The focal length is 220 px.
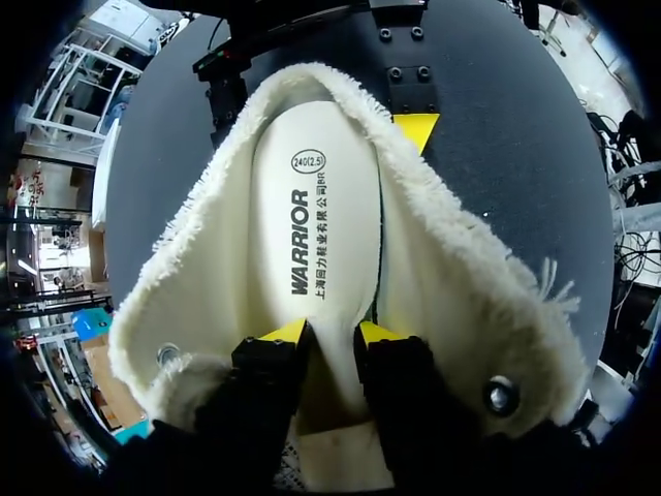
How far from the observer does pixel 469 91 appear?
0.094 m

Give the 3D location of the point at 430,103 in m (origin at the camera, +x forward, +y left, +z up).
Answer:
(0.071, -0.041, 0.058)

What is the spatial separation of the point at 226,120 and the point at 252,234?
6.9cm

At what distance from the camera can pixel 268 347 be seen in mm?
74

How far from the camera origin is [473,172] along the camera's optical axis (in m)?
0.097

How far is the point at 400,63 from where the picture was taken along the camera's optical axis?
10.5 centimetres

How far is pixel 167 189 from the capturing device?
0.165 meters

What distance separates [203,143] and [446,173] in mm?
185

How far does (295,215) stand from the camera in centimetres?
10.0

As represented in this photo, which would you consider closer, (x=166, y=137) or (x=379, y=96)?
(x=379, y=96)

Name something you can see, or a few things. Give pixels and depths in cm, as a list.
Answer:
- insole [315,207]: 9.9 cm

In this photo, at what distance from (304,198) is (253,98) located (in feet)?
0.183

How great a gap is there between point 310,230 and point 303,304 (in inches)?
1.42

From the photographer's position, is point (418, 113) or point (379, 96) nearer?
point (418, 113)

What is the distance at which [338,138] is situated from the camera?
93 millimetres

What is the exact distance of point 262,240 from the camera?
103 millimetres

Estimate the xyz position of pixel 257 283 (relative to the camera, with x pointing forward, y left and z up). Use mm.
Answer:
(105, 38, -20)

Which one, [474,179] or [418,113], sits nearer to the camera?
[418,113]
